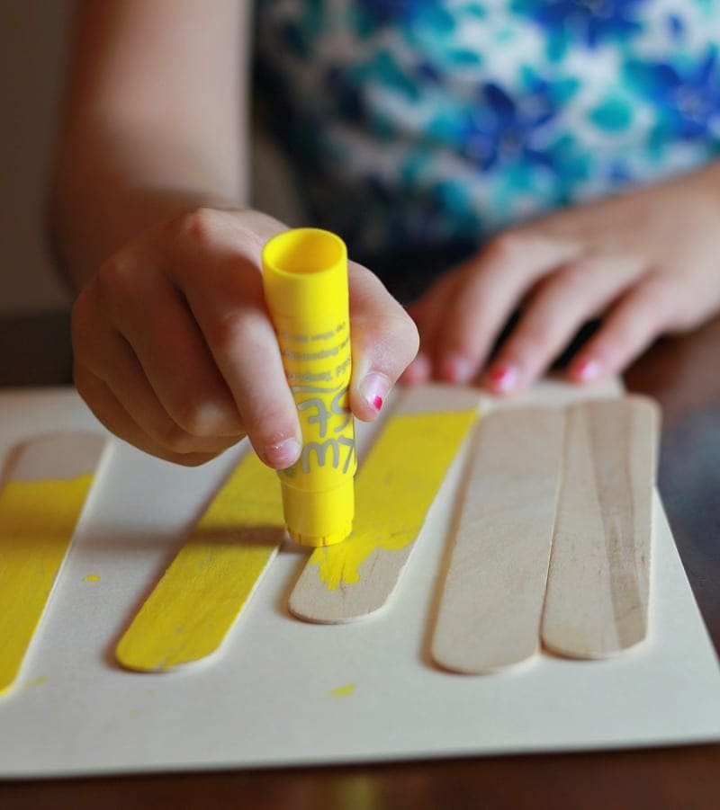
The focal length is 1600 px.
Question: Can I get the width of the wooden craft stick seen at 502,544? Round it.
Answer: Approximately 0.02 m.

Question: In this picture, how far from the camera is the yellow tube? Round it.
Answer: Approximately 0.30 m.

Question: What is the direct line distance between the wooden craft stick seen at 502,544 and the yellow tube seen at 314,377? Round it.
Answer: Approximately 0.06 m.

